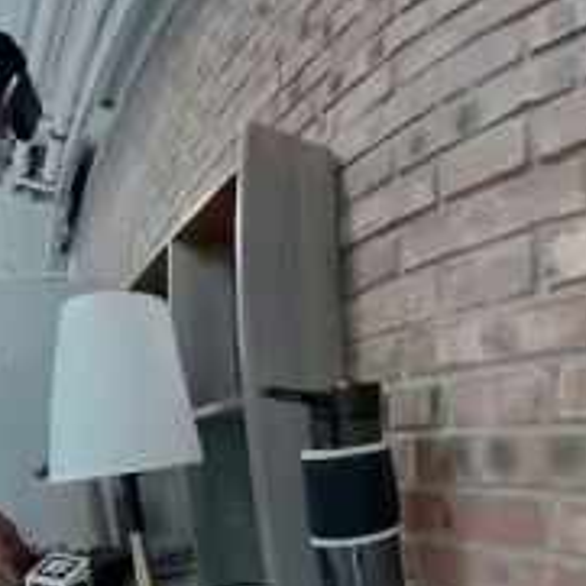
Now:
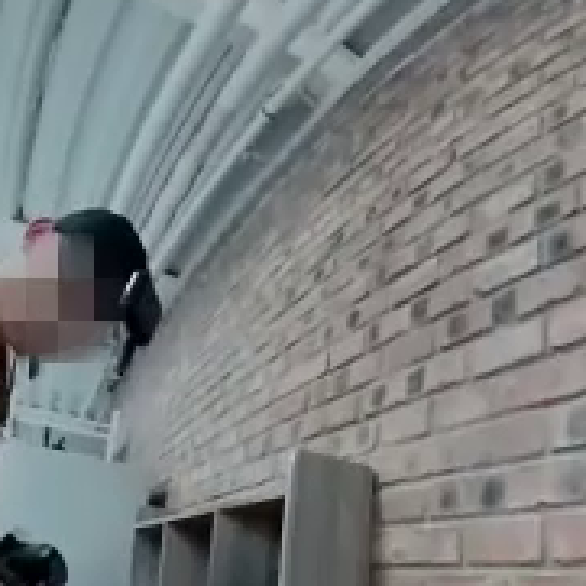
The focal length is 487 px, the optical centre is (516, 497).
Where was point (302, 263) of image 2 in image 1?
[245, 10]
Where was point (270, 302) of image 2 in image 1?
[213, 63]
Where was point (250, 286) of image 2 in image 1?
[191, 60]
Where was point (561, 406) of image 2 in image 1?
[538, 11]
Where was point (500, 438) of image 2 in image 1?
[472, 62]
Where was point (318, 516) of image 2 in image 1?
[276, 190]
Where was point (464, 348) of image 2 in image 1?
[427, 0]
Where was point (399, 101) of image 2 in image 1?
out of view
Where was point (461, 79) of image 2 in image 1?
out of view
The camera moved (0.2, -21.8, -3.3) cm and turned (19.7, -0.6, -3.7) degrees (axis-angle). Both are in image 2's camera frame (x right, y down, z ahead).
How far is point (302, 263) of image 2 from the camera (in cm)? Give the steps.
In image 1: (245, 10)
Lens distortion: too large to triangulate
Estimated depth ≈ 105.4 cm
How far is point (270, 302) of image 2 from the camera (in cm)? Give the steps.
In image 1: (213, 63)
Lens distortion: too large to triangulate
Estimated depth ≈ 114.4 cm
